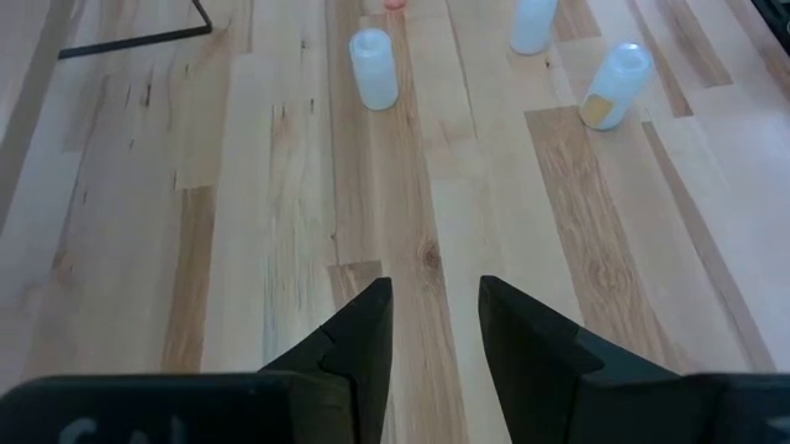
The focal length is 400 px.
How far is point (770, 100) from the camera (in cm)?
32.5
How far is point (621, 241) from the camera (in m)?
0.29
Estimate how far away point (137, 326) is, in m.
0.29
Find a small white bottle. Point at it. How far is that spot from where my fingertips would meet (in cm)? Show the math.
Where the fingertips would meet: pixel (436, 297), depth ≈ 11.0 cm
Small white bottle: pixel (372, 43), depth ≈ 30.3 cm
Ahead = object depth − fingertip depth = 30.3 − 11.0 = 19.3 cm
Right of the fingertips ≈ -3.0 cm
Down from the fingertips ≈ -15.9 cm
Straight-line distance = √(ahead² + right² + down²) = √(19.3² + (-3.0)² + (-15.9)²) = 25.2 cm
